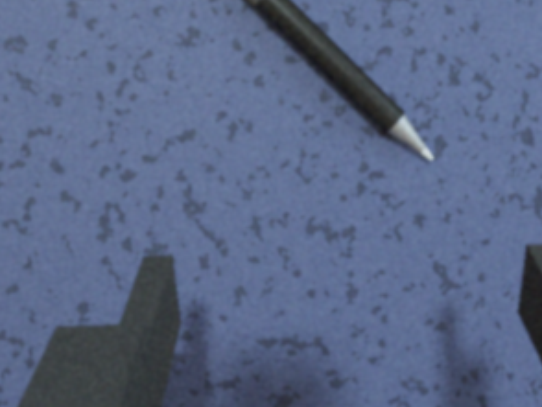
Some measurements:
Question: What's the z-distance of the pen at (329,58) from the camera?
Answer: 0.223 meters

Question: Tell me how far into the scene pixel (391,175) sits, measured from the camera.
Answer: 0.241 meters

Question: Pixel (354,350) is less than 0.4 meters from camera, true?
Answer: yes

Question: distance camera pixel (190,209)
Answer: 0.231 meters

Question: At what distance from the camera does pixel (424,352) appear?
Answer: 0.248 meters

